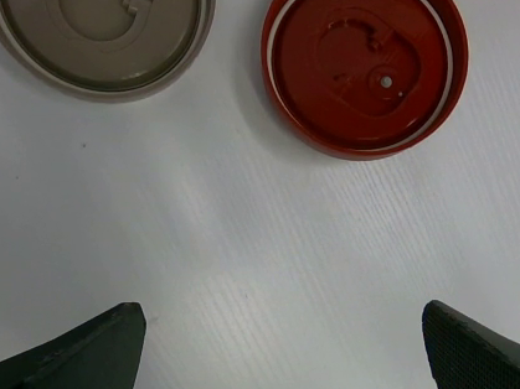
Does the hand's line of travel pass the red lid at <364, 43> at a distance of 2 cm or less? nope
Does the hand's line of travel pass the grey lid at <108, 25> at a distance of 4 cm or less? nope
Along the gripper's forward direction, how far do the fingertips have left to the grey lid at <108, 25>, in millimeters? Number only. 174
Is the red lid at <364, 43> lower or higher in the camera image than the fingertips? higher
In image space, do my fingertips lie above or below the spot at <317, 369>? above
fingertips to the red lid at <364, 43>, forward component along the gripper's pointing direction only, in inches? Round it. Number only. 8
